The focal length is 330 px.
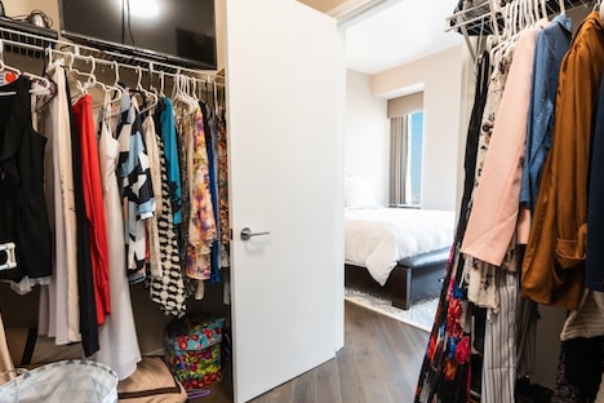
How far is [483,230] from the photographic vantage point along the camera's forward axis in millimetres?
962

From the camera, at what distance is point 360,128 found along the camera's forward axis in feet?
19.3

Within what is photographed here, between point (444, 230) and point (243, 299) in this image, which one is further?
point (444, 230)

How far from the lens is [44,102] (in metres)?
1.30

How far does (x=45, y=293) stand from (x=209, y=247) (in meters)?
0.71

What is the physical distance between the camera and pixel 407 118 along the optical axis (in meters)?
6.16

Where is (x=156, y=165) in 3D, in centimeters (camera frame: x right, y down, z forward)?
(-68, -16, 149)

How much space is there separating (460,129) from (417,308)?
6.17ft

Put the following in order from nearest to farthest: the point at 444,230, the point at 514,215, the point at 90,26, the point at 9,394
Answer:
the point at 514,215 < the point at 9,394 < the point at 90,26 < the point at 444,230

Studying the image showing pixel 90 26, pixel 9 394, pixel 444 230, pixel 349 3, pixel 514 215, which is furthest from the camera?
pixel 444 230

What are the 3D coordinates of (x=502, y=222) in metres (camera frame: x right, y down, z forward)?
(0.54, 0.06, 0.93)

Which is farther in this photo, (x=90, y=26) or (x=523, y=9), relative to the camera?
(x=90, y=26)

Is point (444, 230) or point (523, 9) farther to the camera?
point (444, 230)

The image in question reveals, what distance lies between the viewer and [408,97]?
6018mm

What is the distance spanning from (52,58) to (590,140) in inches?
73.6

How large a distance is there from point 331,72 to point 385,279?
1753 mm

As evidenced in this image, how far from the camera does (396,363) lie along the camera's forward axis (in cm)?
207

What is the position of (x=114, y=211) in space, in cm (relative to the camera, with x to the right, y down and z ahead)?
(-82, 4, 137)

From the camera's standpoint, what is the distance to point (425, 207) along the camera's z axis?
5.28m

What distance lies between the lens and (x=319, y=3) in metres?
2.16

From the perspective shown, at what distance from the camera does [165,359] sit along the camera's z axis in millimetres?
1788

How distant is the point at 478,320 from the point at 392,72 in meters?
5.36

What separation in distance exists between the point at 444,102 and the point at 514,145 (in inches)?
179
